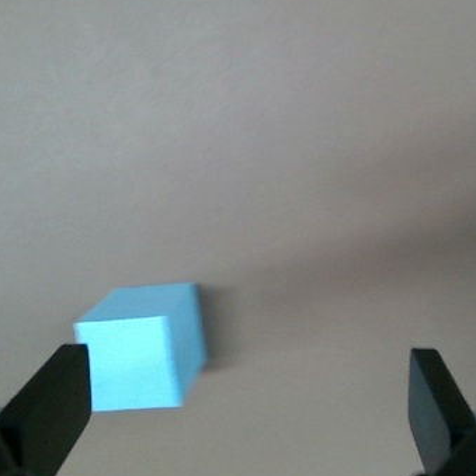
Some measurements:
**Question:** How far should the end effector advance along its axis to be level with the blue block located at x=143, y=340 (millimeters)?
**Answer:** 154

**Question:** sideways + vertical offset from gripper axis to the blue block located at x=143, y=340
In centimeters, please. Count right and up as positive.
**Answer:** (-7.5, -6.6)

